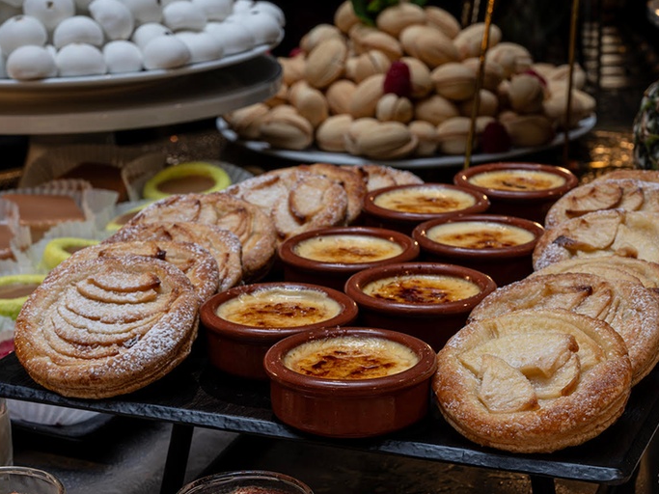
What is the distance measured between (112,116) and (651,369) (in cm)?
167

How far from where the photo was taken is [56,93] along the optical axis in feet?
8.79

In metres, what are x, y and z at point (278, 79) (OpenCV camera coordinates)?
(-0.16, -0.52, 3.00)

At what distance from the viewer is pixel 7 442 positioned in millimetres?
1664

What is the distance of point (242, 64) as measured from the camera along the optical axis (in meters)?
3.16

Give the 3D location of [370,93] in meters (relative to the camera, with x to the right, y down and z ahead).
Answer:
(0.15, -0.57, 3.52)

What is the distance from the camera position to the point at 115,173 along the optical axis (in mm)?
3021

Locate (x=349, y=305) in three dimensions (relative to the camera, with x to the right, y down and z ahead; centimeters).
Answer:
(3, 10, 157)

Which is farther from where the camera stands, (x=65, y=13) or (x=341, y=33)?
(x=341, y=33)

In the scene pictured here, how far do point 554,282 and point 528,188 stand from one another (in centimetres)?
74

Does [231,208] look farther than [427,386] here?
Yes

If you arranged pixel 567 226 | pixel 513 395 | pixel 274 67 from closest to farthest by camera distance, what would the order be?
1. pixel 513 395
2. pixel 567 226
3. pixel 274 67

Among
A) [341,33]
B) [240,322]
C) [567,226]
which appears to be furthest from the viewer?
[341,33]

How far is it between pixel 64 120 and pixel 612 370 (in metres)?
1.76

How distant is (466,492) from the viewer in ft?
5.69

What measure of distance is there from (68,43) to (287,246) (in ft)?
3.64

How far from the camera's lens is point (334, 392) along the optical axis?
1.26 meters

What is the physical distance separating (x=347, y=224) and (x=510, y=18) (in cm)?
320

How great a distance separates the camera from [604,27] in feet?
20.3

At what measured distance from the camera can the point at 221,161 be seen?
3453mm

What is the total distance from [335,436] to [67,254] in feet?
4.08

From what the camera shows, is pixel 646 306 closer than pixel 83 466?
Yes

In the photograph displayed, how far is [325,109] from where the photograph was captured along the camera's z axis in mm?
3572
